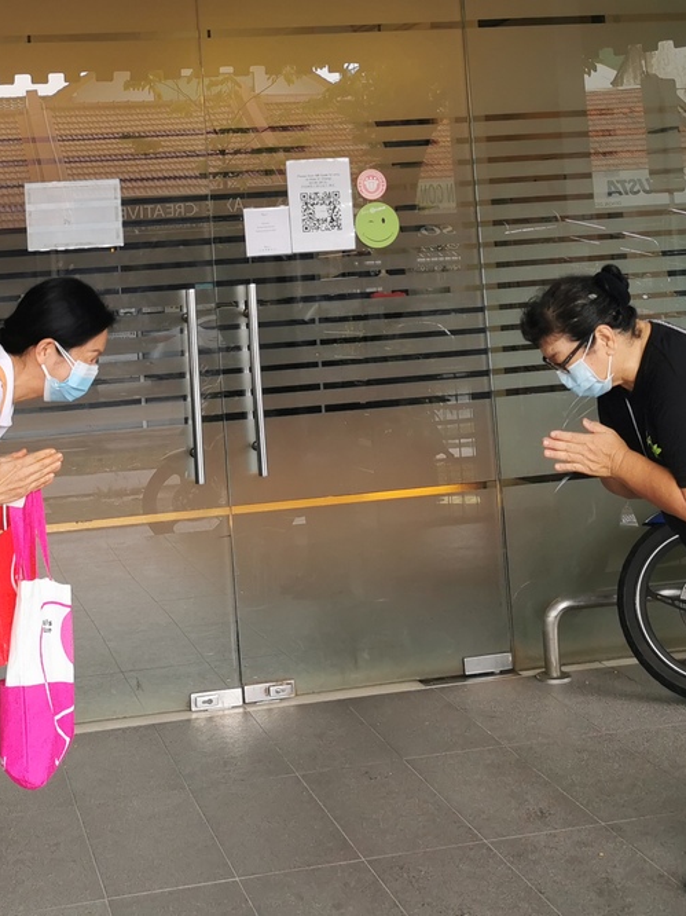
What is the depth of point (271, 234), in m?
4.945
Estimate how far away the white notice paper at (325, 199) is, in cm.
498.4
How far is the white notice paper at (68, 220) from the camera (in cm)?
480.1
